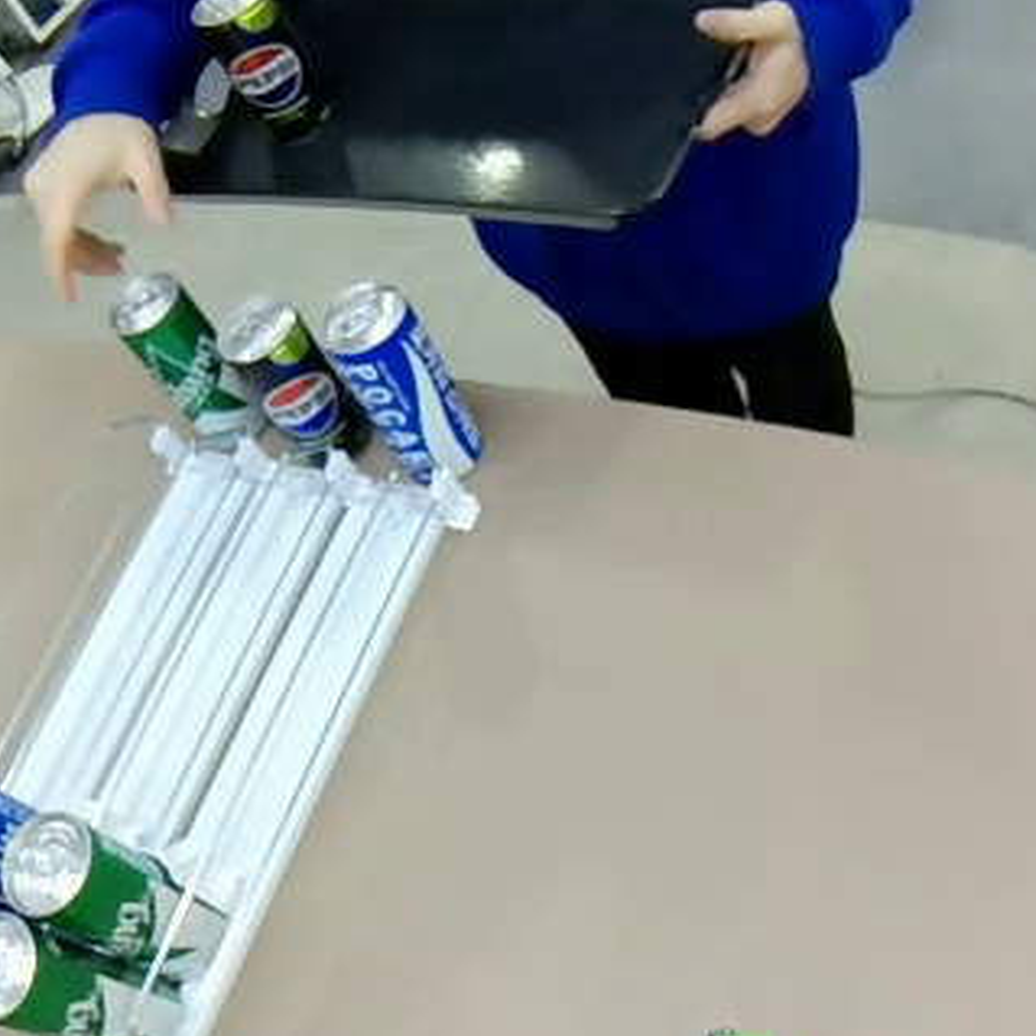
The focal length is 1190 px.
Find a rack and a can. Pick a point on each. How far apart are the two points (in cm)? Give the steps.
Rack: pixel (183, 722), depth ≈ 70.8 cm
Can: pixel (378, 342), depth ≈ 61.3 cm
Offset across the image ≈ 23.7 cm
Depth offset = 70.8 − 61.3 = 9.5 cm
Total distance = √(offset across the image² + depth offset²) = √(23.7² + 9.5²) = 25.5 cm
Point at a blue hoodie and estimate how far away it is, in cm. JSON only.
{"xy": [738, 251], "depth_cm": 85.7}
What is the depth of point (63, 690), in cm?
75.5
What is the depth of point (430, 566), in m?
0.693
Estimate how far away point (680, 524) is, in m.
0.642
